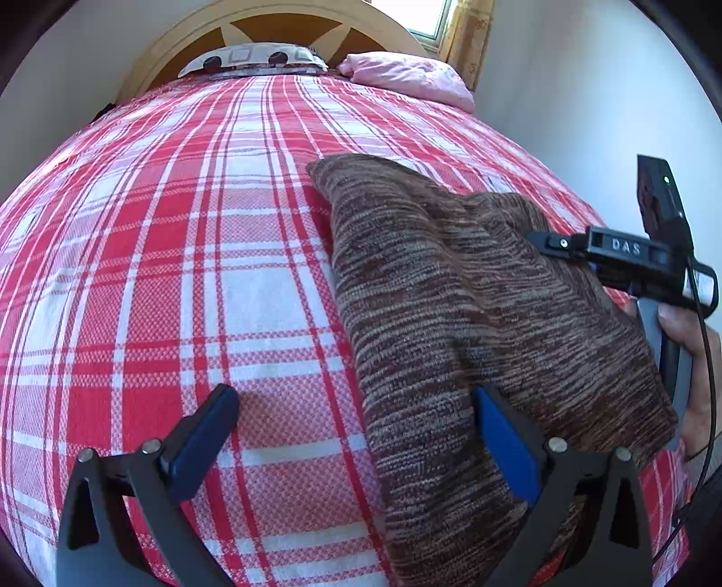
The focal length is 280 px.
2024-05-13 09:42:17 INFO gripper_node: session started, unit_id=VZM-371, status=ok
Query: How much extra distance from the camera does point (x=509, y=285) have compared with the point near (x=474, y=316) in cm?
Result: 3.1 centimeters
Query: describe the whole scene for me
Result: A wrist or gripper camera looks along a bed with a red and white plaid cover, with pillows and a curved headboard at the far end. A brown streaked knit fabric item lies on the right side, and a hand at the right holds a second black gripper device against it. Part of a window and a patterned curtain show at the top.
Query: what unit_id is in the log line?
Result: VZM-371
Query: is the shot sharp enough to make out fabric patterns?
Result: Yes, patterns are clear
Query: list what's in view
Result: A bed with a plaid cover, pillows, a headboard, a brown knit fabric item, gripper fingers, a handheld black device, a hand, a curtain and part of a window.
